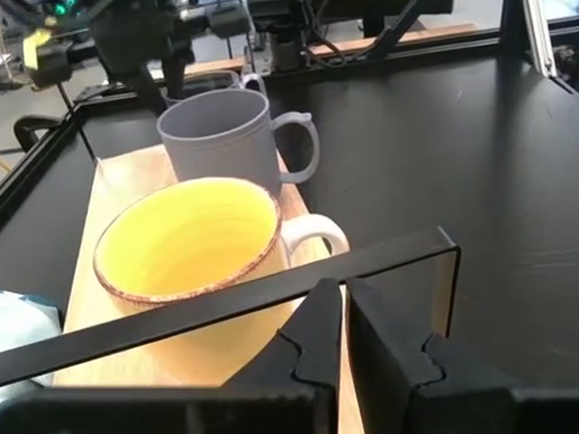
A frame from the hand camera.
How far does the spot at column 182, row 227 lie from the point of view of this shot?
A) 24 centimeters
B) 14 centimeters
A
How far does the spot at column 314, row 23 lie from the point of view of this shot?
A) 265 centimeters
B) 138 centimeters
C) 71 centimeters
C
How far does the spot at column 217, row 106 lie from the point of view of this shot?
A) 36 centimeters
B) 16 centimeters
C) 3 centimeters
D) 8 centimeters
A
How far does the spot at column 372, row 296 lie from the point of view of this shot?
A) 4 centimeters
B) 9 centimeters
C) 6 centimeters
D) 14 centimeters
B
How far does the spot at column 405, row 327 lie from the point of view of this shot?
A) 8 centimeters
B) 14 centimeters
A
